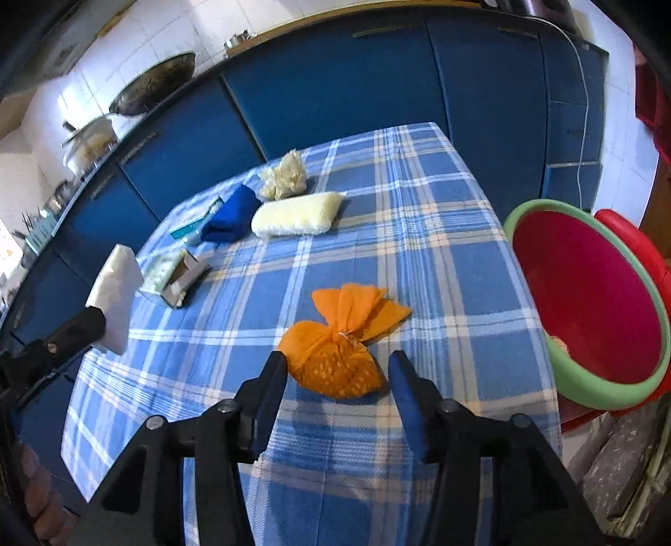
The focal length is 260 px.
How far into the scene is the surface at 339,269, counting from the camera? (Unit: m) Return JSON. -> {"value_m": 0.183}
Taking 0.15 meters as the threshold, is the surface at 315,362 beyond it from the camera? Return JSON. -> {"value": false}
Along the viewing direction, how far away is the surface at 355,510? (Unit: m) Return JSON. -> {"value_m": 0.087}
